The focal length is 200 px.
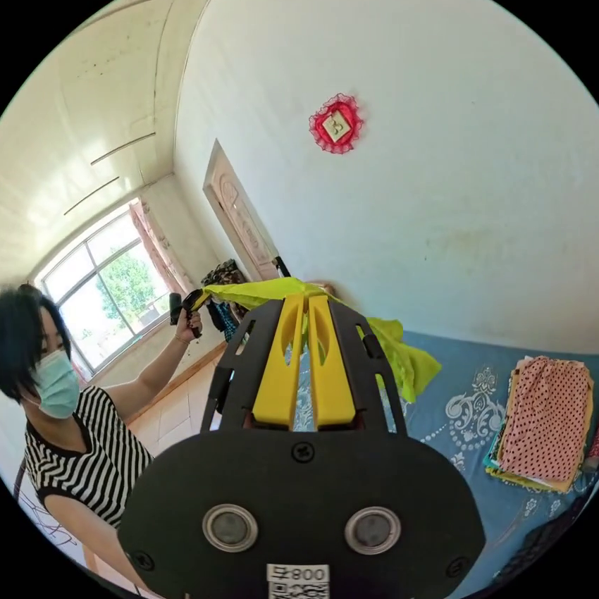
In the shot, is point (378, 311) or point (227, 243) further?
point (227, 243)

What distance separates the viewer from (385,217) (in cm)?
68.4

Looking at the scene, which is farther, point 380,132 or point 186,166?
point 186,166

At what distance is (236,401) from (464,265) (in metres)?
0.775

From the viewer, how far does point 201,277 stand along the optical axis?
277.0 centimetres

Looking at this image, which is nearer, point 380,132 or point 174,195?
point 380,132

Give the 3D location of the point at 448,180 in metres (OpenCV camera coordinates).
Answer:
(0.450, -0.360, 0.432)

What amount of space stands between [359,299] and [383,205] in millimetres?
539

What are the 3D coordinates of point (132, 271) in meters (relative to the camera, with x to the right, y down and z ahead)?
(-2.576, -0.429, 2.379)

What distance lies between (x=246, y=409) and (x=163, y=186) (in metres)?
3.574

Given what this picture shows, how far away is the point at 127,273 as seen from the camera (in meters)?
2.347

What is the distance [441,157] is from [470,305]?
531 millimetres

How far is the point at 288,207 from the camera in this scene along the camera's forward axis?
3.504ft

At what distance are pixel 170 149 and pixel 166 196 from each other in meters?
0.774

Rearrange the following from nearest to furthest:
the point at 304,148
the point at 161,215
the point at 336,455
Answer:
1. the point at 336,455
2. the point at 304,148
3. the point at 161,215

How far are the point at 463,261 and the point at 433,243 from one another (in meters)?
0.123

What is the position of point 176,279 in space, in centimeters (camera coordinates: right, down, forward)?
(-178.5, -29.2, 254.2)

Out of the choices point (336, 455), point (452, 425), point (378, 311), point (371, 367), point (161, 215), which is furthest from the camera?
point (161, 215)

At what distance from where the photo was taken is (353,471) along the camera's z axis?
0.128ft

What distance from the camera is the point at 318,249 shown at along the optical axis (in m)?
1.087

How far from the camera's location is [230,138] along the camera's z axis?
1.040 meters

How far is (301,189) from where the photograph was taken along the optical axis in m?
0.913

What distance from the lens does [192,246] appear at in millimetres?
2677
